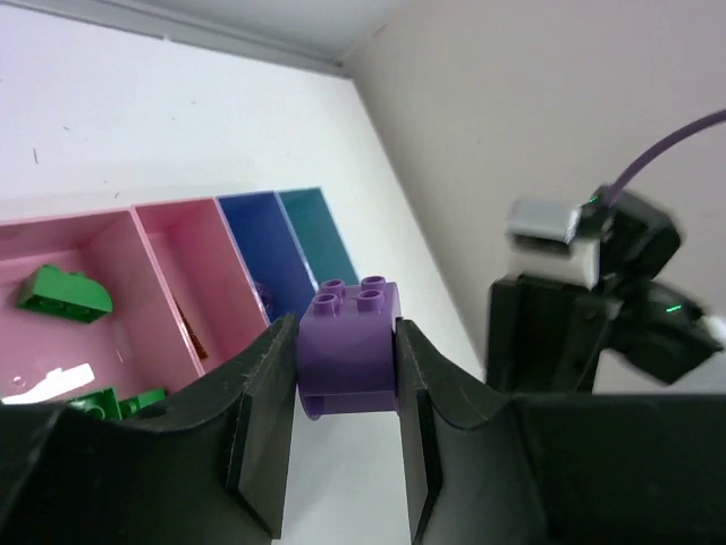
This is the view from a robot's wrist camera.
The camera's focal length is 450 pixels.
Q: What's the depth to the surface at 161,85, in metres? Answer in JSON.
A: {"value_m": 0.454}
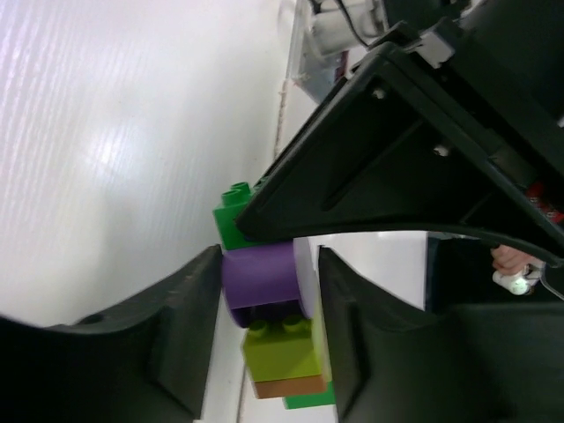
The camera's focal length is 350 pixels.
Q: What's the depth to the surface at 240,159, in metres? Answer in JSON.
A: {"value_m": 0.324}
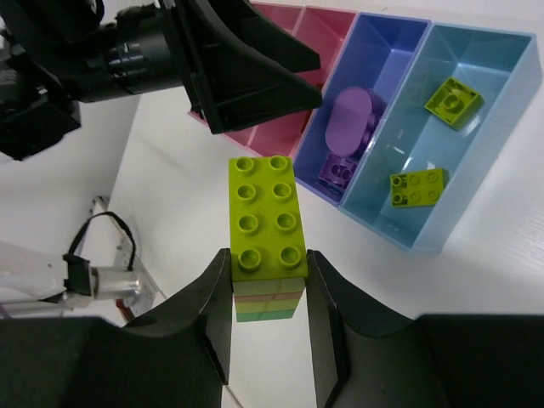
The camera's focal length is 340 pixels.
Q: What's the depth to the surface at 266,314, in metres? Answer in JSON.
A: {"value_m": 0.167}
